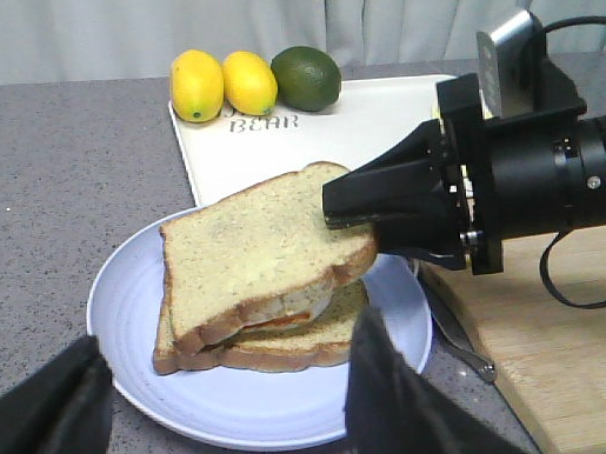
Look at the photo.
Identify whichever of the lime and the bread lies farther from the camera. Use a full sentence.
Given the lime and the bread, the farther one from the lens is the lime.
Say the depth of the plate. Use a full sentence.
From where the picture was taken, the plate is about 34.5 cm away.
The lime less wide than 3.2 cm?
Nope.
